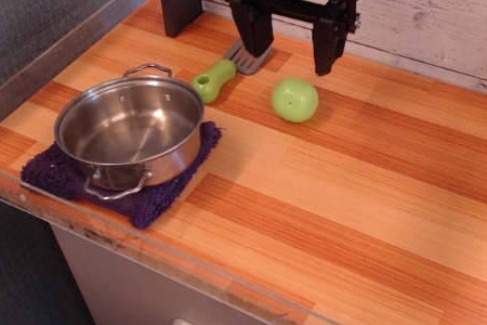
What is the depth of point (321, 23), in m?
0.425
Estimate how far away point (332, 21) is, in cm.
42.2
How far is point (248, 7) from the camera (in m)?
0.450
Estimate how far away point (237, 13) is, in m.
0.456
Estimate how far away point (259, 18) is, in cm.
46.9
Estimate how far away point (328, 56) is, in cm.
44.4
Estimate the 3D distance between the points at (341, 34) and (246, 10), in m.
0.068
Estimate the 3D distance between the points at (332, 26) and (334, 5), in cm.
1.4
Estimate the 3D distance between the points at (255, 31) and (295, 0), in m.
0.042
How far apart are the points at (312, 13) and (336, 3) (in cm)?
1.8
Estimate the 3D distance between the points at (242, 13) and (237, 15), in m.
0.006
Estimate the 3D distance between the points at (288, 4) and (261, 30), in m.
0.042
